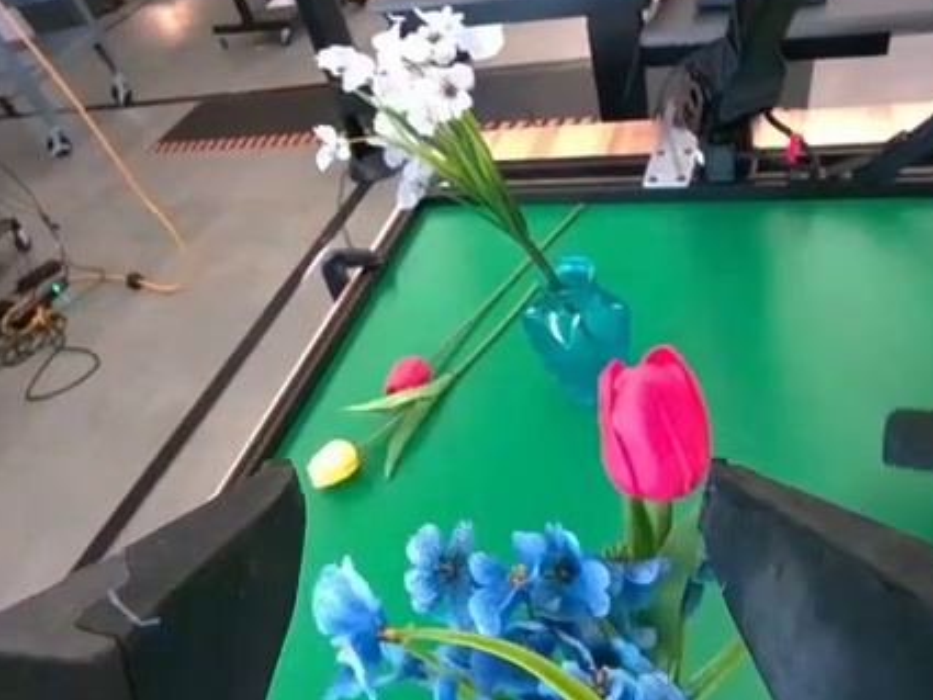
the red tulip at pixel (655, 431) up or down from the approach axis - down
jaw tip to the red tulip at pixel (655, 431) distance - 4.1 inches
